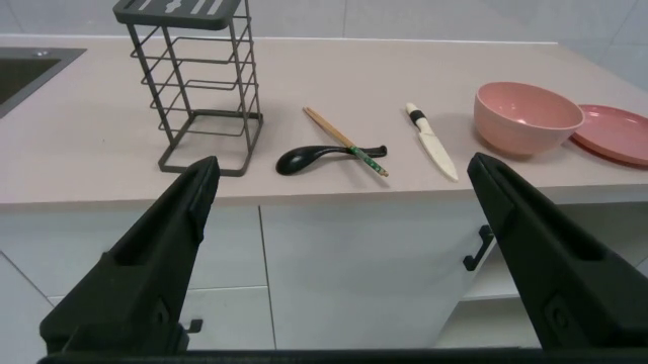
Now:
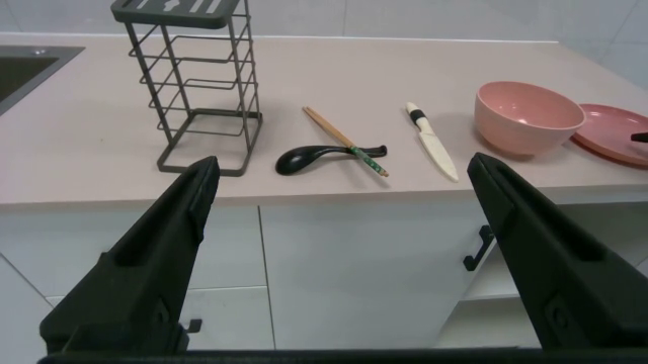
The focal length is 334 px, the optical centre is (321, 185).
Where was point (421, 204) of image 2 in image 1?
[421, 204]
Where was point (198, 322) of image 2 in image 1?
[199, 322]
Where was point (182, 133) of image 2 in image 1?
[183, 134]
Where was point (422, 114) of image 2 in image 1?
[422, 115]
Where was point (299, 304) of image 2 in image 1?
[299, 304]
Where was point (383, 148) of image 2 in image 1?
[383, 148]
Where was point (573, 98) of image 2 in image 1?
[572, 99]
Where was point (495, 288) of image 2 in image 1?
[495, 288]
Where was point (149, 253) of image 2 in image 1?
on the gripper
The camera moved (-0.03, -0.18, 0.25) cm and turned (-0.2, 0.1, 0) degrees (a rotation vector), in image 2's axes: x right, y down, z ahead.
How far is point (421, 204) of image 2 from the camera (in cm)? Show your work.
Match in image 1: (421, 204)
Lens distortion: small
Without the rotation = (421, 204) rotated by (0.2, -0.1, 0) degrees = (420, 203)
Parallax in x = 420 - 421 = -1 px, too small to triangulate
Depth ≈ 47.1 cm
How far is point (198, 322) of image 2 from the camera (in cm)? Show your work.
Match in image 1: (199, 322)
Lens distortion: small
Without the rotation = (199, 322) rotated by (0.2, -0.1, 0) degrees = (199, 321)
Parallax in x = 199 - 198 = 1 px, too small to triangulate
Depth ≈ 63.8 cm
